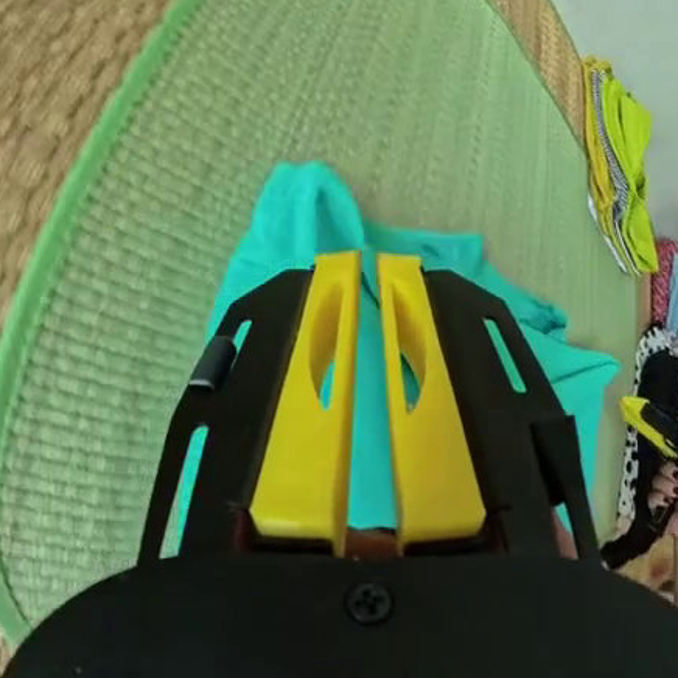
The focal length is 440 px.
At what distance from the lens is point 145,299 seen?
19.3cm

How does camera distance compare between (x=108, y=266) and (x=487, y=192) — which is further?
(x=487, y=192)

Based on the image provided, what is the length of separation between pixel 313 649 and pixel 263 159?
233 mm

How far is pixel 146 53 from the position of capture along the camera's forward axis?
0.588ft

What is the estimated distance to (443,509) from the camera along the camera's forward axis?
6.7cm

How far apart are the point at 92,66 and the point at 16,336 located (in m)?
0.129

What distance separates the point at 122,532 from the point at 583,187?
780mm

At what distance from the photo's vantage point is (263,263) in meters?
0.219

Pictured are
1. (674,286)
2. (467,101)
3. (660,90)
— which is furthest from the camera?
(674,286)

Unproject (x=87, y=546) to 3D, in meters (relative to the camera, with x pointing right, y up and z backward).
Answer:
(-0.112, -0.096, -0.169)

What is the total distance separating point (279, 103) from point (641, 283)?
1143mm

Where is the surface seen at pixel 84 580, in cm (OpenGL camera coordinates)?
(-11.8, -11.6, -17.1)

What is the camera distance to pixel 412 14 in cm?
32.1

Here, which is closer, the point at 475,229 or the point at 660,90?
the point at 475,229

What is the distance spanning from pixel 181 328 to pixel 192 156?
8.7cm

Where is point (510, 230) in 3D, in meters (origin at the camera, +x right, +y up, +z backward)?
(0.186, 0.114, -0.438)

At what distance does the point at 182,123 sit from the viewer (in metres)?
0.196

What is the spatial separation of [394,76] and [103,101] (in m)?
0.230

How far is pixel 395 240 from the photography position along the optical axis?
0.960ft

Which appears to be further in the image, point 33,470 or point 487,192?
point 487,192

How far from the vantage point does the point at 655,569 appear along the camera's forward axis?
1335mm

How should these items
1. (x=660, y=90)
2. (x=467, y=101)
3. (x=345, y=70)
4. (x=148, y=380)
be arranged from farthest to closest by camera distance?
(x=660, y=90) > (x=467, y=101) > (x=345, y=70) > (x=148, y=380)

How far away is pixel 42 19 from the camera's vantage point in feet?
0.466
